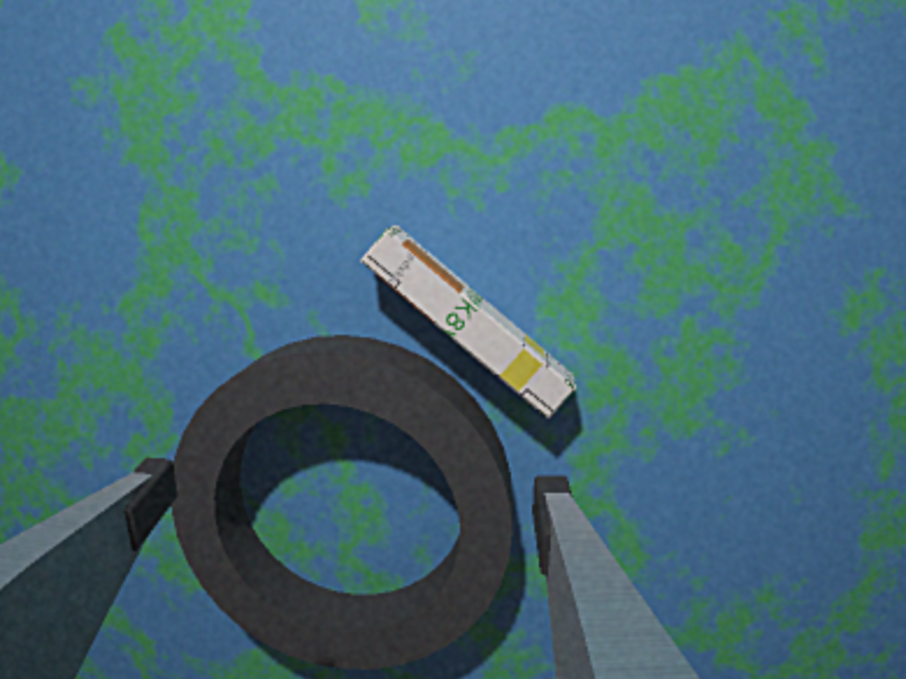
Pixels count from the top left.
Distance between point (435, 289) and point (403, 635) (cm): 11
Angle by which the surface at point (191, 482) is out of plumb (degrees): 90
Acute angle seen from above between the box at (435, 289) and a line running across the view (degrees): 40
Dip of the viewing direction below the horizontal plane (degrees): 77
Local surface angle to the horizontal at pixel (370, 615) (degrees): 90
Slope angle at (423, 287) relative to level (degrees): 0
